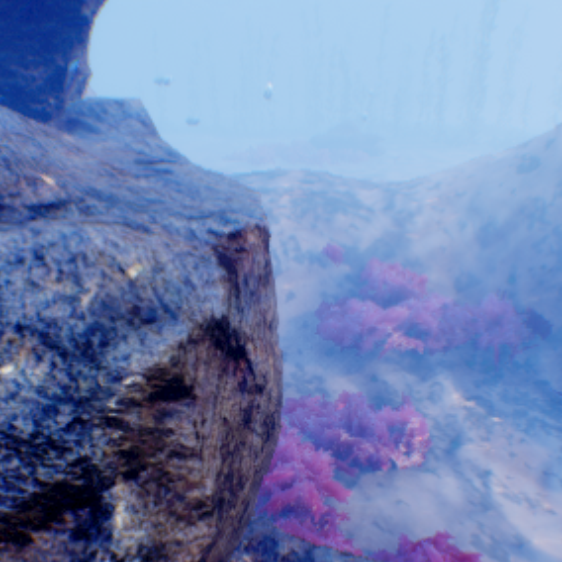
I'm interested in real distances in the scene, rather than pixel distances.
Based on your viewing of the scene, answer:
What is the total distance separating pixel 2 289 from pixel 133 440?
2.48 ft

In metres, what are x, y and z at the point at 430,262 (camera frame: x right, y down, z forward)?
(2.65, -0.23, 11.51)

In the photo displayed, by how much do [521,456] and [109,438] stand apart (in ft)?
23.3

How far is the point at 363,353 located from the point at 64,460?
7.46m

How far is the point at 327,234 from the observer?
39.0ft

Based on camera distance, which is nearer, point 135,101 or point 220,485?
point 220,485

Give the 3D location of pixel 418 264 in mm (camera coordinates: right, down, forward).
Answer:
(2426, -194, 11455)

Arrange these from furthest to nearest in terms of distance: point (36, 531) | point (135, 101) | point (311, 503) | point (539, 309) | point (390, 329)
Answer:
point (539, 309)
point (390, 329)
point (135, 101)
point (311, 503)
point (36, 531)

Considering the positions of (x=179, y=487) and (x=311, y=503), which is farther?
(x=311, y=503)

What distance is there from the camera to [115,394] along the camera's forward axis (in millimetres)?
2248

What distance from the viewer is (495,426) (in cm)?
856

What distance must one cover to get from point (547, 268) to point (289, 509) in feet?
22.7

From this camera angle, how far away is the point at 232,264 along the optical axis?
320cm

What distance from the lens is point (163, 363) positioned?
2.31 m

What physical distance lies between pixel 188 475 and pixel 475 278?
9438mm

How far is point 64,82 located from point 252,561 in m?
5.32

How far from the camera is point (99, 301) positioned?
2.50 metres

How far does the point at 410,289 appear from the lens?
33.7ft

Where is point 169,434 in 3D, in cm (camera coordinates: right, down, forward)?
(-43, 60, 236)

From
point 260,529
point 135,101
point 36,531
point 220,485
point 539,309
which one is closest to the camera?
point 36,531

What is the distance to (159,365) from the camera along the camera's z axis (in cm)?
230

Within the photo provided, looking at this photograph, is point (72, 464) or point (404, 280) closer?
point (72, 464)

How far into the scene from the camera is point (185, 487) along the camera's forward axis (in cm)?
242
